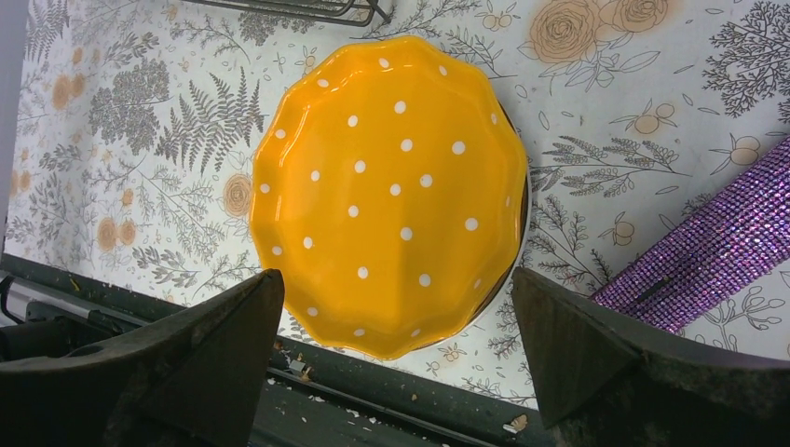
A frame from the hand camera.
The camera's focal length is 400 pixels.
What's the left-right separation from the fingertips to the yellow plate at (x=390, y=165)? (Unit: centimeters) 0.4 cm left
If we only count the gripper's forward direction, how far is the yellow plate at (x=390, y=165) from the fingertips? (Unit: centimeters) 11.3 cm
